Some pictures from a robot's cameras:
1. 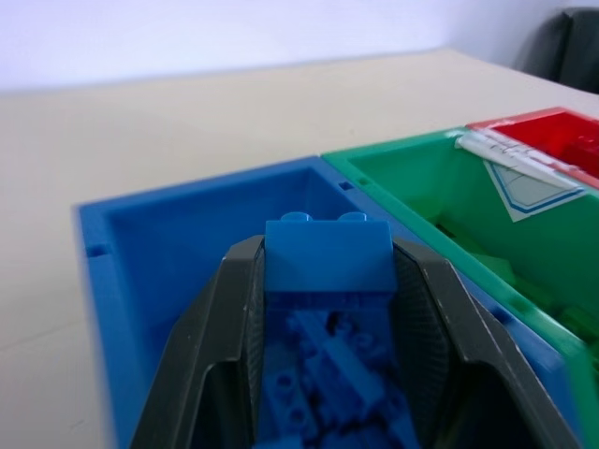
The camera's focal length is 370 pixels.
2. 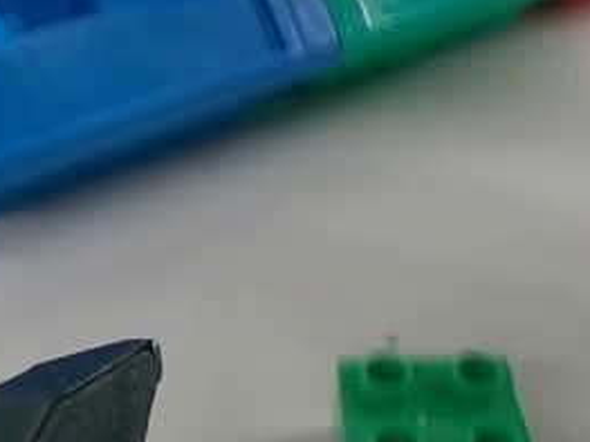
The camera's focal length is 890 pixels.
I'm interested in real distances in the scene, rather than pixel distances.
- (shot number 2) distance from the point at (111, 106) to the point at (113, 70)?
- 0.8 cm
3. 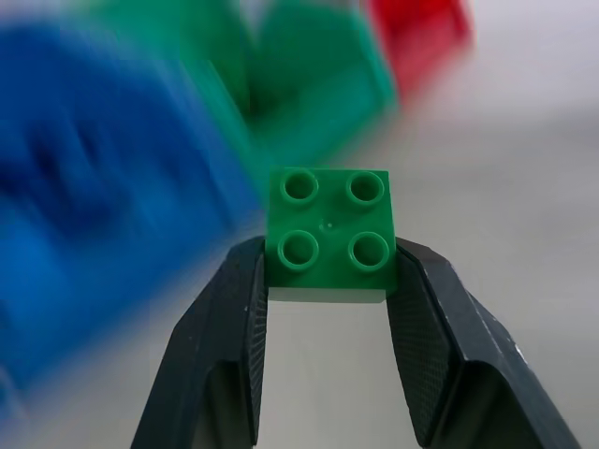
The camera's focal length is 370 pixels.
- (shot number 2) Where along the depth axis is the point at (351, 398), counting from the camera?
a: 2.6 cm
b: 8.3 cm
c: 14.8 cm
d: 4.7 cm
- c
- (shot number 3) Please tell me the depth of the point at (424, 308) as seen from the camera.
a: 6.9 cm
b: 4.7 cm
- a
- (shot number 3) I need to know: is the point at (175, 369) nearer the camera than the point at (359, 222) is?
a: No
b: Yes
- b
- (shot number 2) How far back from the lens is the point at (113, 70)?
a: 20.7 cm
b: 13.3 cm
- a
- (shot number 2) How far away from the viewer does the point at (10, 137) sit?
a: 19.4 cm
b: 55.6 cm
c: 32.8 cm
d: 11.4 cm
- a
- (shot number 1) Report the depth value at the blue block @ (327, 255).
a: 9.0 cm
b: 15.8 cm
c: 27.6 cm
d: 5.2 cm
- a
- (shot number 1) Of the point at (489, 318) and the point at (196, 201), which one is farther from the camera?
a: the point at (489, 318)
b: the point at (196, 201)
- b
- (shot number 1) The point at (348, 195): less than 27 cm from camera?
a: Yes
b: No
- a
